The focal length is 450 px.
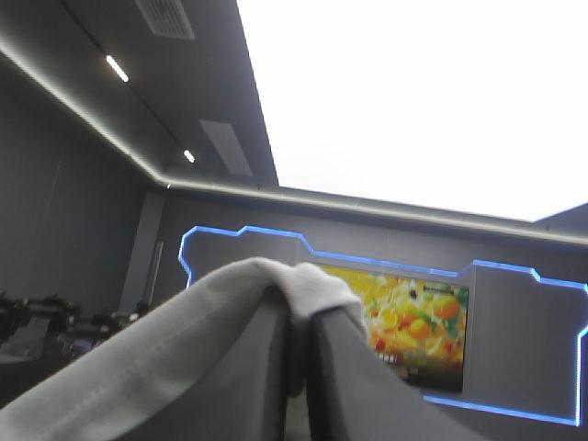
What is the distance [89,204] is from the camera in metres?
4.534

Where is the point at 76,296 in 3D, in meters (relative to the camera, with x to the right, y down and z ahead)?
(-2.114, 0.950, 4.473)

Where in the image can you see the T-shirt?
[166, 359]

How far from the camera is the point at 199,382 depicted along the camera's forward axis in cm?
7.4

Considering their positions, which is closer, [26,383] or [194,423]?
[194,423]

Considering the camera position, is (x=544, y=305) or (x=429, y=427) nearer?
(x=429, y=427)

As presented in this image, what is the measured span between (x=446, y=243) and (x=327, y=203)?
4.699 feet

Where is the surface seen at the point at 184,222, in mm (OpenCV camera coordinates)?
(-1459, 317, 6089)

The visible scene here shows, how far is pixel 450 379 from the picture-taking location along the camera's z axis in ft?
14.902

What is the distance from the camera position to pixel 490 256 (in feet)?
16.316

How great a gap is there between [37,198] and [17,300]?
1.385m

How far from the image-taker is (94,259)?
4765mm

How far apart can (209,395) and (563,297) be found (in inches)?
214.37

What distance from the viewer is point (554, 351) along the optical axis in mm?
4484

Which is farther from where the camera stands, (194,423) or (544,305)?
(544,305)

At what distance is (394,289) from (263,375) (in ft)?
16.729

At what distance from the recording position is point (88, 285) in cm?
470.1

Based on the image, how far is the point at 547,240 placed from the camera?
15.878 ft
